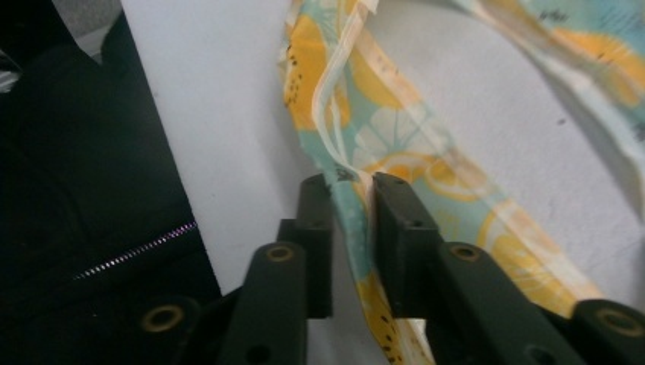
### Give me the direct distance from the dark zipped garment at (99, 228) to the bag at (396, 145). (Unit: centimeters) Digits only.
15.5

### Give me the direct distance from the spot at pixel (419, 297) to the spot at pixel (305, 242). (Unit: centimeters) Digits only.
2.9

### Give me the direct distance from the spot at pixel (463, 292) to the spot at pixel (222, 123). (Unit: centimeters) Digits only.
12.9

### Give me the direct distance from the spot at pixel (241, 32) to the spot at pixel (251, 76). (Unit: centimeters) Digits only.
3.1

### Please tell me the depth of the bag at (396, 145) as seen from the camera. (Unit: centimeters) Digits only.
11.6

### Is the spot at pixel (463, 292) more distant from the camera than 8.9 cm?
No

